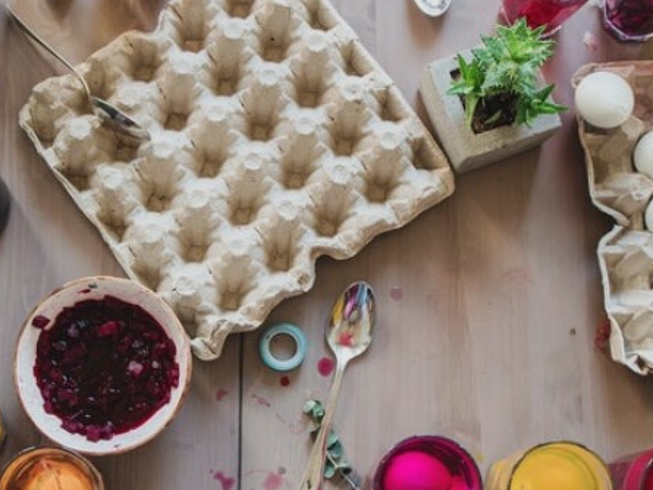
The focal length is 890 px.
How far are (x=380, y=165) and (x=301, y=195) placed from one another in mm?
102

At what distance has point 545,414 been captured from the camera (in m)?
1.07

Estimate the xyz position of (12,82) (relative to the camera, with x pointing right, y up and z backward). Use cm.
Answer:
(-39, 20, -109)

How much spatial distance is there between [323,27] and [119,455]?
58 centimetres

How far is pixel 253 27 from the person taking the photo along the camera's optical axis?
1.09 metres

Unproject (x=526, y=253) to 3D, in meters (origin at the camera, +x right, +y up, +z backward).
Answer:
(0.24, -0.01, -1.10)

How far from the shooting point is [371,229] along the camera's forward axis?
3.43 feet

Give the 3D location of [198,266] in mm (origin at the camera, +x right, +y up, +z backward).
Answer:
(-152, -25, -1046)

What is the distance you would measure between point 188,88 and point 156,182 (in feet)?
0.40

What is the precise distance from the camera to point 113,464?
3.35 feet

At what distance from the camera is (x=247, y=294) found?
1049 millimetres

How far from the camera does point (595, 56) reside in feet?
3.78

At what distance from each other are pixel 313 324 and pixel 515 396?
25cm

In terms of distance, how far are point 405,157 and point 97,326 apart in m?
0.41

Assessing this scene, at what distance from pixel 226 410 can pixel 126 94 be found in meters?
0.40

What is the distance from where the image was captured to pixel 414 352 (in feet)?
3.50

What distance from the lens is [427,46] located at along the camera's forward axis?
3.76 ft

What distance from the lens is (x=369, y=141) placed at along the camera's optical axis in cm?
107
